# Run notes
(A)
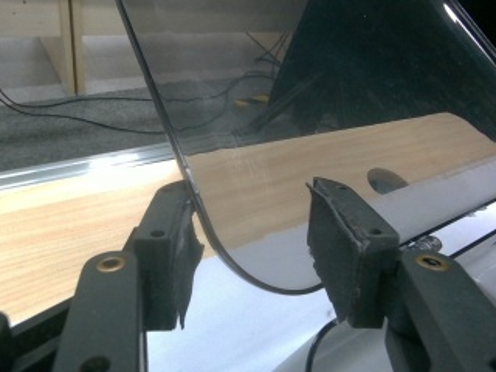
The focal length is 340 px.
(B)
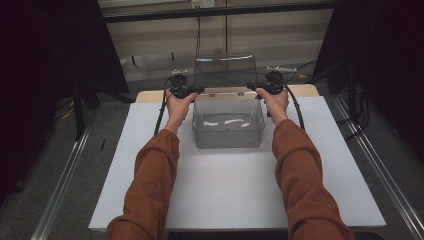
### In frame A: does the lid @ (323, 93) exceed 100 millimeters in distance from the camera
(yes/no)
yes

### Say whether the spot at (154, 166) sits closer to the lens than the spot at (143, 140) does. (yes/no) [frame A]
yes

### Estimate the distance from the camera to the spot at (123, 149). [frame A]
around 1159 millimeters

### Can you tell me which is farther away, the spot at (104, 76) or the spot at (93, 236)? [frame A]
the spot at (104, 76)

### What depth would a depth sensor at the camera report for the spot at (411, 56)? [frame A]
around 210 millimeters

